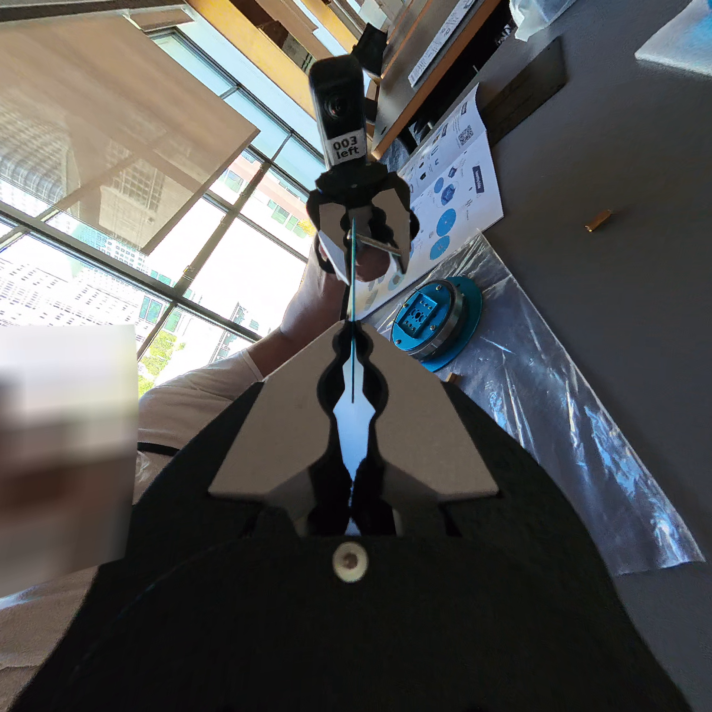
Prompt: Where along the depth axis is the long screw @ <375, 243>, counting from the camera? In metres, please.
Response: 0.23 m

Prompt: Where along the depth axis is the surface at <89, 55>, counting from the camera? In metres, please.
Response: 2.21 m

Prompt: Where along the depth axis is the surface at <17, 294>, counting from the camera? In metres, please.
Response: 1.53 m

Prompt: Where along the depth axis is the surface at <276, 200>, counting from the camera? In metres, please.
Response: 3.33 m

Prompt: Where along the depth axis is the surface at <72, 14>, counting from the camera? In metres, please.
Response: 2.24 m

